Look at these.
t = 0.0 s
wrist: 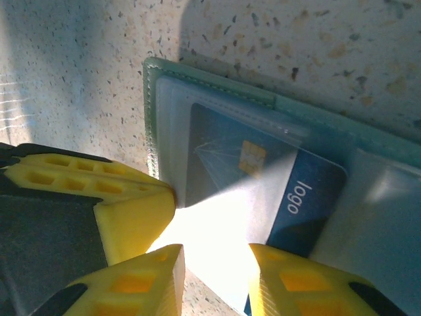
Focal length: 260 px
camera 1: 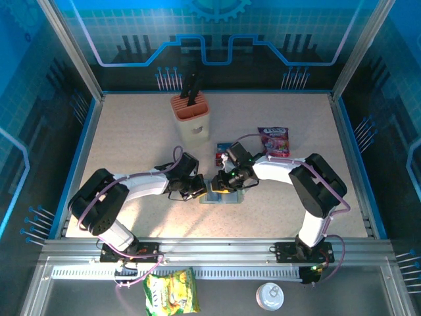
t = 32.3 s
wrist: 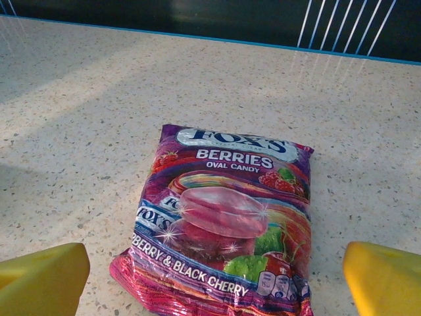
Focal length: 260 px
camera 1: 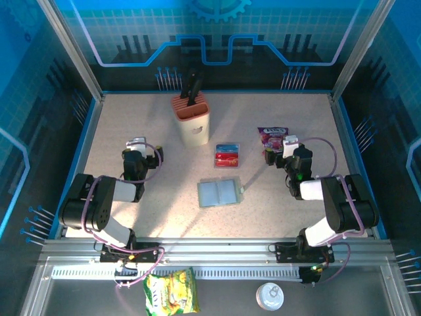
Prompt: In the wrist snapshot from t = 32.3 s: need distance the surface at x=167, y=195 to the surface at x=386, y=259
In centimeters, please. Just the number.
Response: 11.3

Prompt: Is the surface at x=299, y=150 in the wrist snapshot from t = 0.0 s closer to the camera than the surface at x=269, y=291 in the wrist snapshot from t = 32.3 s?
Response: Yes

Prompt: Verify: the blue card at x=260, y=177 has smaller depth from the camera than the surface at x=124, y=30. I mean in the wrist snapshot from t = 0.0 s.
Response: Yes

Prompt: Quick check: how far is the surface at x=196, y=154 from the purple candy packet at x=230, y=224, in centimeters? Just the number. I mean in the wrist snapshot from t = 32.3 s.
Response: 6.1

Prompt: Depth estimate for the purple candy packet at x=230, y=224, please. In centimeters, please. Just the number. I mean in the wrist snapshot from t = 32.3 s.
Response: 14.1

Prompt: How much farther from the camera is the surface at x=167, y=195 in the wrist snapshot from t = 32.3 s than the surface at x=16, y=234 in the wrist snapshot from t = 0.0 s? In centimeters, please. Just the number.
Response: 7.6

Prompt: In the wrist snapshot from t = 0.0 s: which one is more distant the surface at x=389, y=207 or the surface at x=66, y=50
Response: surface at x=66, y=50

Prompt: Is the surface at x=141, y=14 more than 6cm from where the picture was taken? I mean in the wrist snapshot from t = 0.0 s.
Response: Yes

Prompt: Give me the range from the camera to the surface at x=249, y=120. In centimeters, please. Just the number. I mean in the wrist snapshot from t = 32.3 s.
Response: 27.0

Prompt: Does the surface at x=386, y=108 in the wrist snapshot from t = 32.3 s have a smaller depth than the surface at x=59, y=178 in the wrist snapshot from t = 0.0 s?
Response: No

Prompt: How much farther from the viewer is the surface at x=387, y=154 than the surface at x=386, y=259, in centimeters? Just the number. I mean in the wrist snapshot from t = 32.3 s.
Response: 17.1

